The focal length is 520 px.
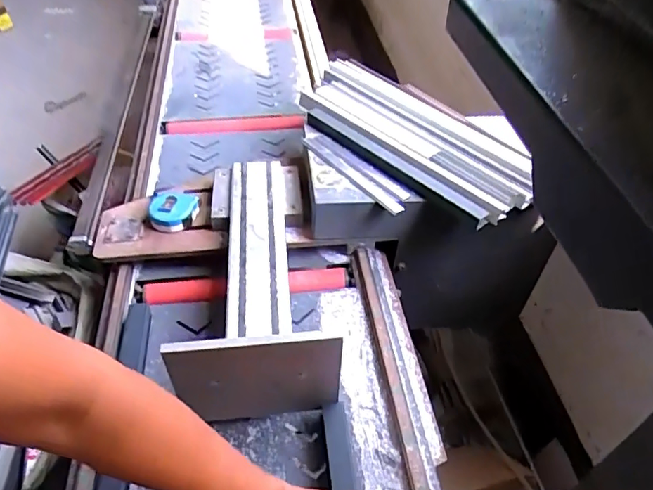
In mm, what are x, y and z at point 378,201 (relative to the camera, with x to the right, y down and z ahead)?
(76, -64, 761)

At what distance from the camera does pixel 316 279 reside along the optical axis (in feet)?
2.633

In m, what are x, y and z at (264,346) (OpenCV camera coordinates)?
(-0.063, 0.104, 0.529)

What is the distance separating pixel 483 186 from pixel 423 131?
17.6 cm

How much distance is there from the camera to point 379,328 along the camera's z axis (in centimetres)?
71.5

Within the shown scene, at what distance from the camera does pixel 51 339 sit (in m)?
0.352

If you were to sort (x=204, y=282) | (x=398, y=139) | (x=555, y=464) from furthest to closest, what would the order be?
(x=555, y=464)
(x=398, y=139)
(x=204, y=282)

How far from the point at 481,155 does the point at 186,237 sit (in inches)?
18.82

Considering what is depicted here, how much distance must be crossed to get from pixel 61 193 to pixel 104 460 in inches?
61.35

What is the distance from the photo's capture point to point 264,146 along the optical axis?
1088mm

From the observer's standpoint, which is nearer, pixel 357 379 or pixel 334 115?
pixel 357 379

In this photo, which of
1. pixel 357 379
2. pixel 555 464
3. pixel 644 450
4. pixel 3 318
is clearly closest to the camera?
pixel 3 318

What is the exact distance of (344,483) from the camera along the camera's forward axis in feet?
1.915

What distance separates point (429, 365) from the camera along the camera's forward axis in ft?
3.655

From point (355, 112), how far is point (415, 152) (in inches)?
6.04

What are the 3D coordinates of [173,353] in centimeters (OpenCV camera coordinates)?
(-15.2, 10.8, 51.6)

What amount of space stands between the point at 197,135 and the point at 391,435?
0.746m

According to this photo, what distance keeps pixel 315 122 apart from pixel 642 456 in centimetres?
69.0

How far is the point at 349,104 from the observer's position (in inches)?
36.91

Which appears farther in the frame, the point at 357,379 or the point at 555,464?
the point at 555,464

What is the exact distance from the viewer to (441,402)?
1.351 m

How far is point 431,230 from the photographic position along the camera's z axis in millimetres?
793

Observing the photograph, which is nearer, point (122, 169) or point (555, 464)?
point (555, 464)
